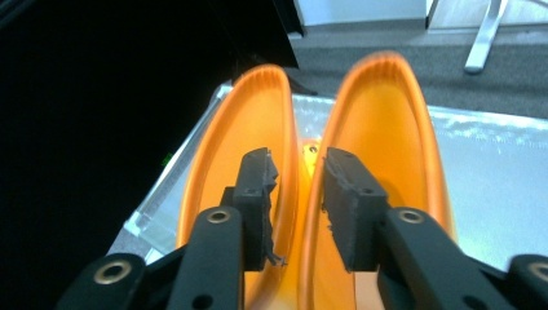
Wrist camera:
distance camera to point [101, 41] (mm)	1037
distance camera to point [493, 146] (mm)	264
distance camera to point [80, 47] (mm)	992
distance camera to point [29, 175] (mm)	1001
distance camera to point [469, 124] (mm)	281
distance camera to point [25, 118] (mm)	942
